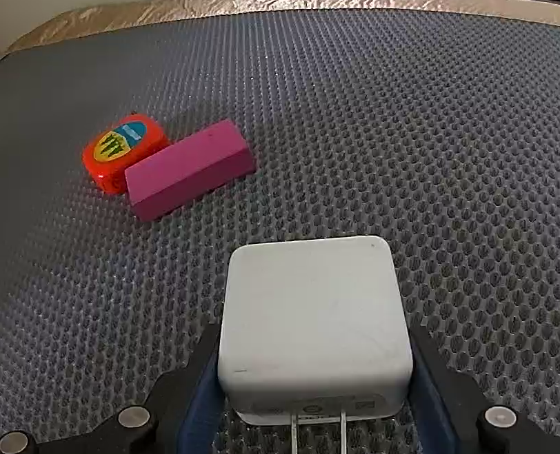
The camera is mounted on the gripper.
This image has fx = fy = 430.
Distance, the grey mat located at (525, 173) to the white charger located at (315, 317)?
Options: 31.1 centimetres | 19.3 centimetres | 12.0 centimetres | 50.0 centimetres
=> 12.0 centimetres
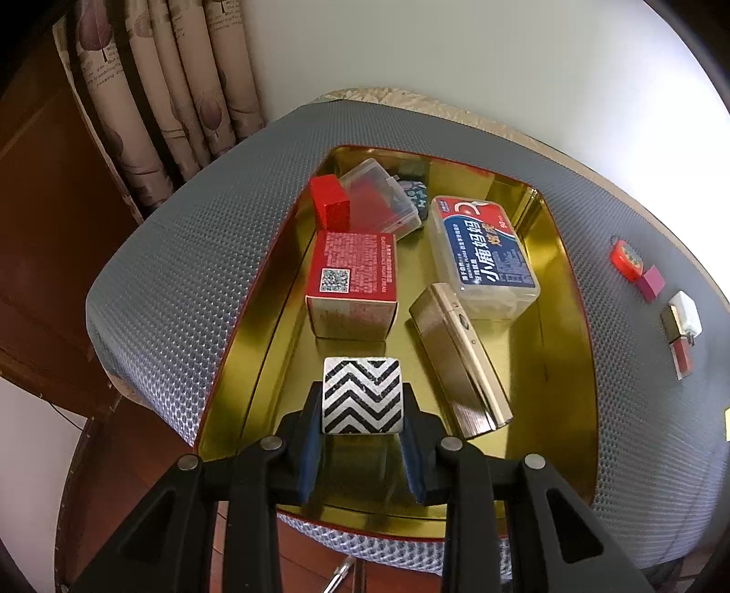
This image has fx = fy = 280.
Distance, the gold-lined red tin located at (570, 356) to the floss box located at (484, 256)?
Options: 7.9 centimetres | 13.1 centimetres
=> 7.9 centimetres
